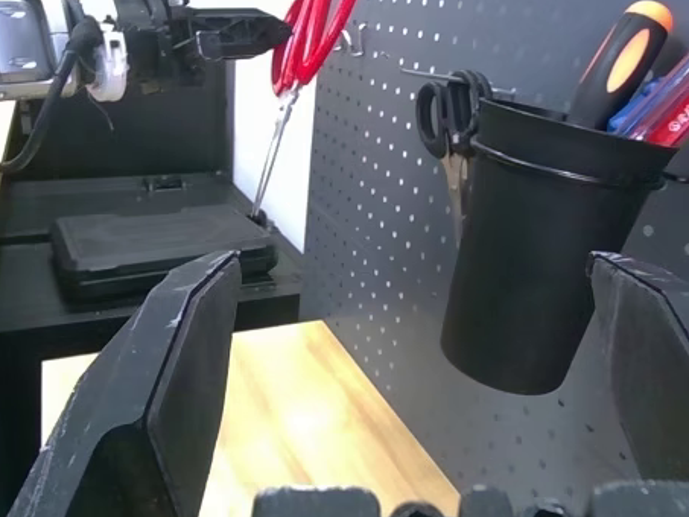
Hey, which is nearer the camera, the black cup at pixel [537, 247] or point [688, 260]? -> black cup at pixel [537, 247]
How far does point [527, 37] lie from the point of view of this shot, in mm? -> 361
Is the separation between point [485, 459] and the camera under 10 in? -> No.
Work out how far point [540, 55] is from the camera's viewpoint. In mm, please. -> 353
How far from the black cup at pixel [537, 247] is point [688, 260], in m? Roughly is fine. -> 0.09
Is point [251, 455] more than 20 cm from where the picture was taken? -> Yes.
